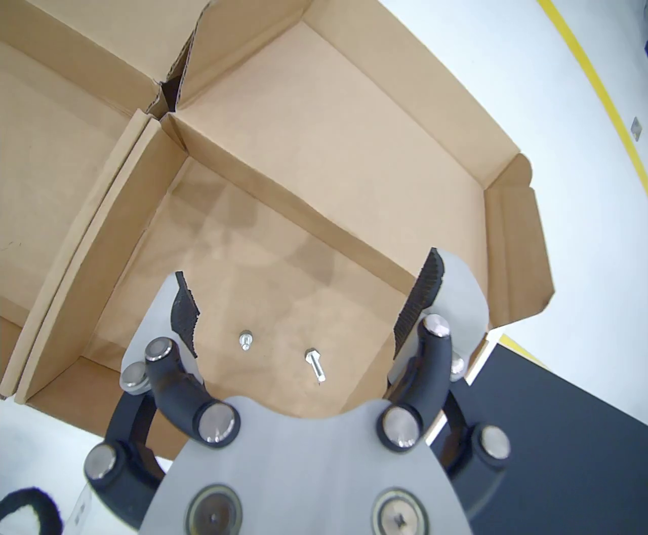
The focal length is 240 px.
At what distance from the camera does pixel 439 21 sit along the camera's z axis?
39.6 centimetres

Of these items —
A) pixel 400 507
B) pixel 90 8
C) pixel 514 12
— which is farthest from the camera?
pixel 514 12

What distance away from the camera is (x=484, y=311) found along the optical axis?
84 mm

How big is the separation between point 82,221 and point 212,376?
17.1 cm

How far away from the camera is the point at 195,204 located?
8.24 inches

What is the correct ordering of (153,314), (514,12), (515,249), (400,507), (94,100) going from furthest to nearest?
(514,12)
(515,249)
(94,100)
(153,314)
(400,507)

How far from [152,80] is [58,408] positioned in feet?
0.74

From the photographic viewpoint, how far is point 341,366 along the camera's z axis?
0.27 m

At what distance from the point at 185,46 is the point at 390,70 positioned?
22.5cm

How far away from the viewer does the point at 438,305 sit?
8.5cm

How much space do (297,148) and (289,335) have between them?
0.17 m

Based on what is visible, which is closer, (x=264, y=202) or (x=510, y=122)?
(x=264, y=202)

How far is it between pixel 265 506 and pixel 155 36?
0.23 metres

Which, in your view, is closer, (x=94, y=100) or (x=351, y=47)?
(x=94, y=100)

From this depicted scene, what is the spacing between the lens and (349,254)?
0.754 feet

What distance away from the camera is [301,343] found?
0.25 metres

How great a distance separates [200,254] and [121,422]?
16.1 cm

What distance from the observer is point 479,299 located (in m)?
0.09

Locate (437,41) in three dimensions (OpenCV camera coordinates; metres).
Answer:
(0.225, -0.386, 0.402)

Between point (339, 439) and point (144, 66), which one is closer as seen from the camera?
point (339, 439)

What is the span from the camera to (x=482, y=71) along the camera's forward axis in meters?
0.43

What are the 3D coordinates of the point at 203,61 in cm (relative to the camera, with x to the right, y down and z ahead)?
(-6.3, -11.6, 13.8)

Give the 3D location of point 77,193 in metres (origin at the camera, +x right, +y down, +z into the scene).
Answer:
(-0.185, -0.052, 0.187)
